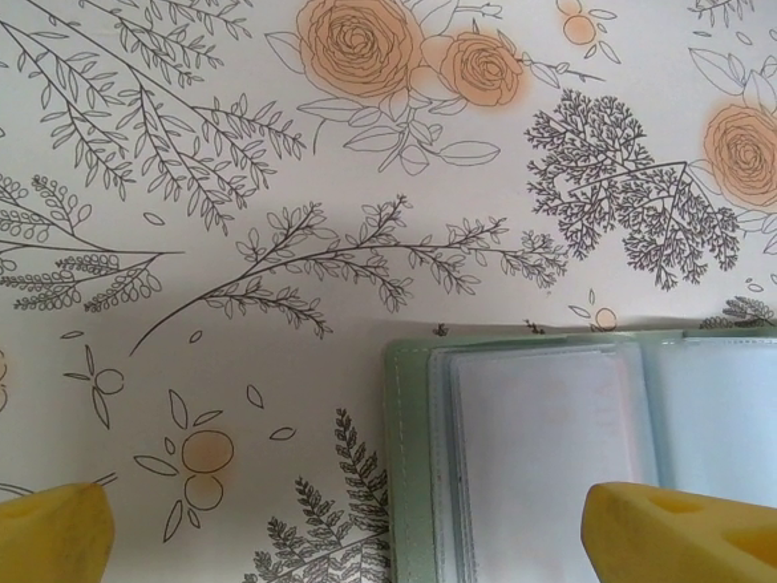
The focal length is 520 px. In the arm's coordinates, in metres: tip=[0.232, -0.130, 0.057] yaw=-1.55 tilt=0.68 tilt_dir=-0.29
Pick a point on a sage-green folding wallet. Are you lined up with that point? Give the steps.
Sage-green folding wallet: at (506, 425)
Where the gripper would land, going straight down: (324, 475)
Error right in the picture ≈ 0.049 m
Error up in the picture ≈ 0.013 m
Picture right, in the arm's axes = (cos(yaw), sin(yaw)) = (cos(-1.55), sin(-1.55)) = (0.021, -1.000)
Picture up, in the arm's axes = (-sin(yaw), cos(yaw)) = (1.000, 0.021)
Move = error right · picture right + error up · picture up = 0.049 · (0.021, -1.000) + 0.013 · (1.000, 0.021) = (0.014, -0.049) m
New position = tip + move = (0.232, -0.130) + (0.014, -0.049) = (0.246, -0.179) m
Distance to move = √(0.014² + (-0.049)²) = 0.051 m
Lined up (within 0.02 m)? 0.051 ≥ 0.02, so no
